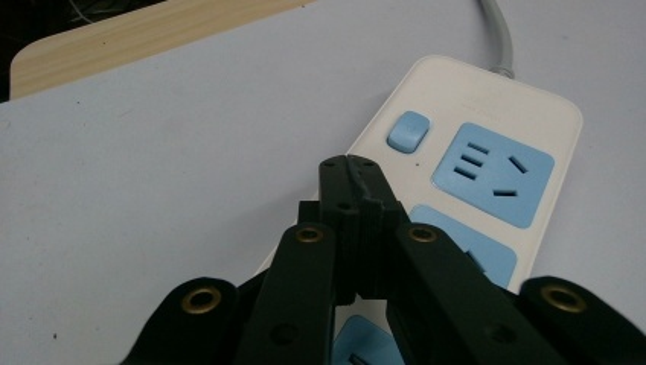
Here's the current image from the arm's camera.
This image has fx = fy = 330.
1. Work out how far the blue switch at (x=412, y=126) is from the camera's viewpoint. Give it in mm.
approx. 124 mm
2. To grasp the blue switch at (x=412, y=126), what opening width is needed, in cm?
approx. 1 cm
